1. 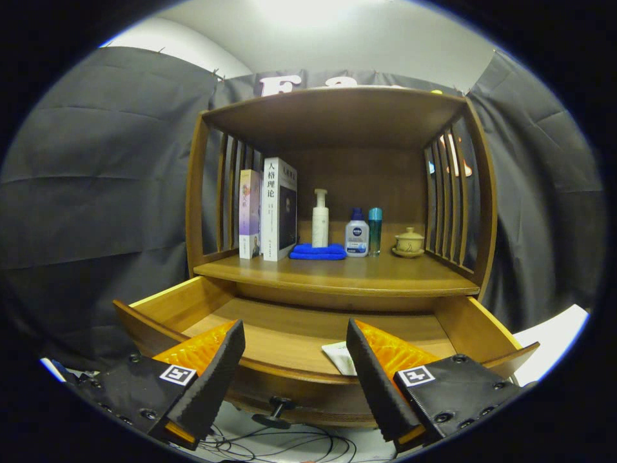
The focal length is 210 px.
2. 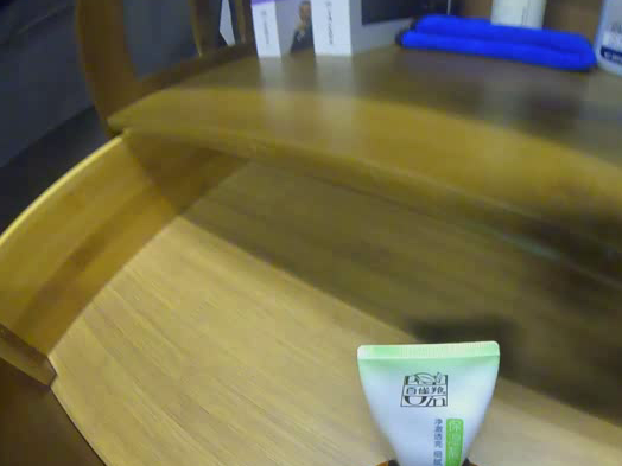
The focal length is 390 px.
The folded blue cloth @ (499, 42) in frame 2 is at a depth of 0.217 metres.
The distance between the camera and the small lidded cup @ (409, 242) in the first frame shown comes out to 0.496 metres.
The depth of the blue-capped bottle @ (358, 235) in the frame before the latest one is 0.523 metres.
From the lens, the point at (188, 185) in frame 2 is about 0.325 metres away.
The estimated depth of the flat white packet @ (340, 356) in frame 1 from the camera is 0.257 metres.
